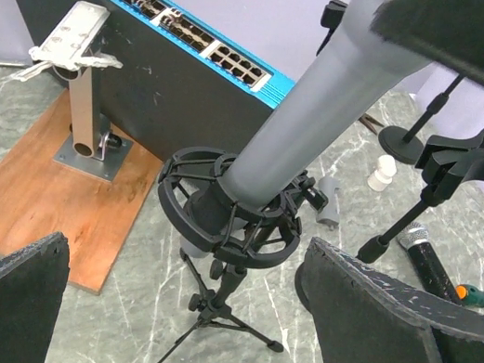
Query: At what distance from the camera does the microphone at (303, 117) appear (centimetres)?
Result: 19.0 centimeters
Query: The microphone at (303, 117), relative to the gripper: left side or right side?
Result: right
